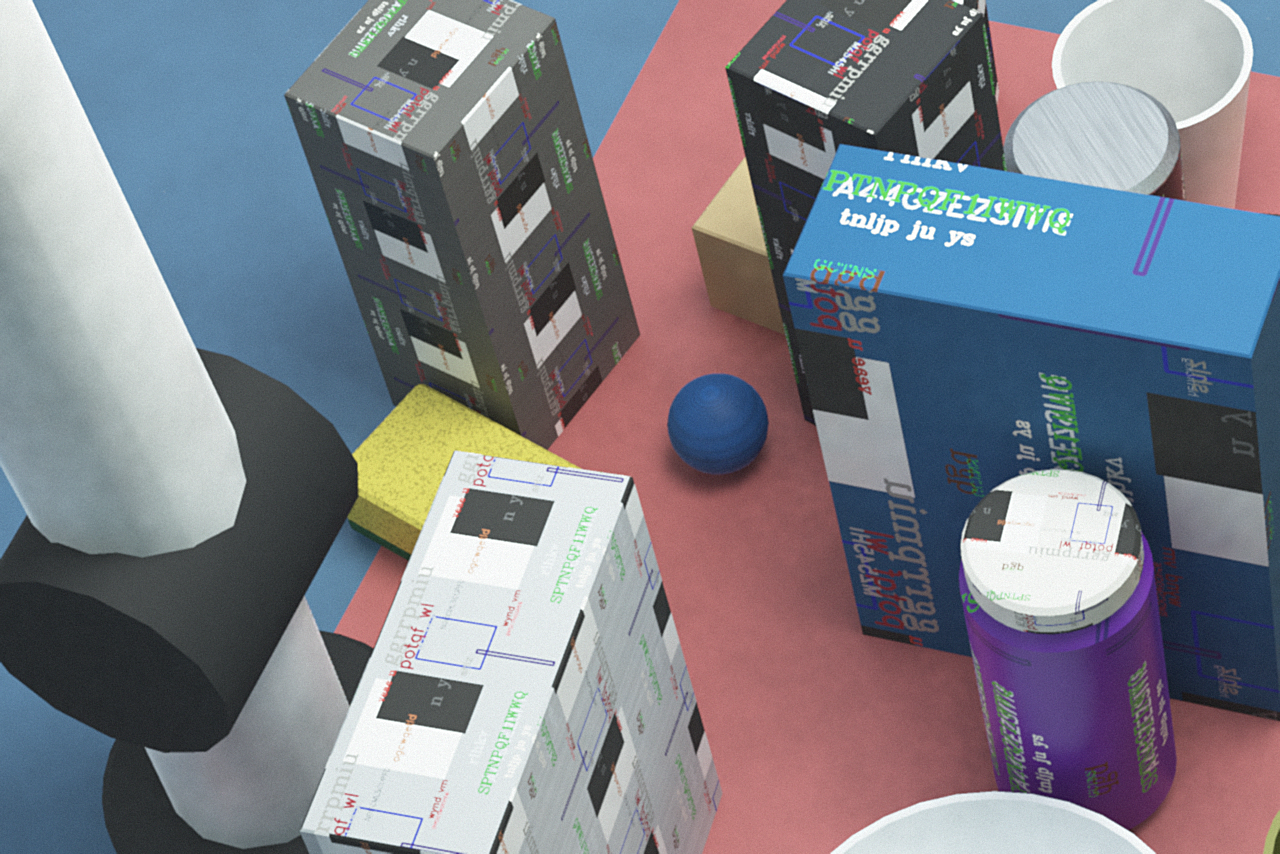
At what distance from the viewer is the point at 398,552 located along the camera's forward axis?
1.607 m

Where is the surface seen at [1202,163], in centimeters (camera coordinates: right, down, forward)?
(21.9, -10.3, 158.5)

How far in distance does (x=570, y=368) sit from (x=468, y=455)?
245mm

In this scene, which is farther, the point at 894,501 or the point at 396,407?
the point at 396,407

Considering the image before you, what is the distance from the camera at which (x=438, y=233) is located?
4.989 ft

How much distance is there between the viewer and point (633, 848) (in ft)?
4.658

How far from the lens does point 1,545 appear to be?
1.650 metres

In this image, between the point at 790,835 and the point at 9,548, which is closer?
the point at 9,548

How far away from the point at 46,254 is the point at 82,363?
5.0 centimetres

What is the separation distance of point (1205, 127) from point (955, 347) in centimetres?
23.4

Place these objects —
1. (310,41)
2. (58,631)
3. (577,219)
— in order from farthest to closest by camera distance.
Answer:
1. (310,41)
2. (577,219)
3. (58,631)

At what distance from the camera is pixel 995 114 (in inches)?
58.66

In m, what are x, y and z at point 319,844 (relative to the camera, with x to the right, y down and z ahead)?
(-0.102, 0.133, 1.301)

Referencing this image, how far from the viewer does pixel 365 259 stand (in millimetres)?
1573

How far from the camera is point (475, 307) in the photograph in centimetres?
154.8

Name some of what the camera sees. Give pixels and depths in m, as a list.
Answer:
- jar (1069,645): 1.376 m
- ball (717,423): 1.578 m

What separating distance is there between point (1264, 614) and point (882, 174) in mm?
210

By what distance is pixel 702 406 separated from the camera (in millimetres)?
1581
